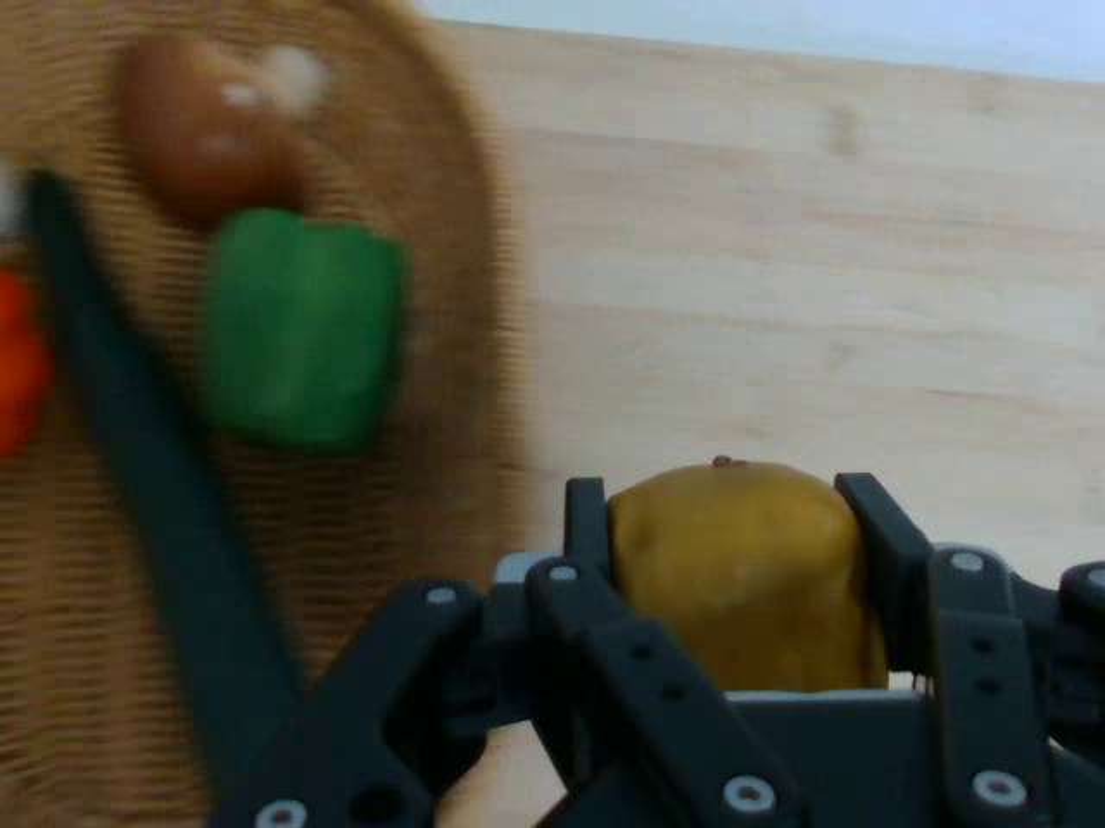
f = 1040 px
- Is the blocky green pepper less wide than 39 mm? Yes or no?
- No
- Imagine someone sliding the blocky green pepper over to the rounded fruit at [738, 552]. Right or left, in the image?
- Right
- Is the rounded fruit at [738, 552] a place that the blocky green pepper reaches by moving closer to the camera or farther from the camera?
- Closer
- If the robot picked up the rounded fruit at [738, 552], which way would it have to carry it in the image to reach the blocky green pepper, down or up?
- Up
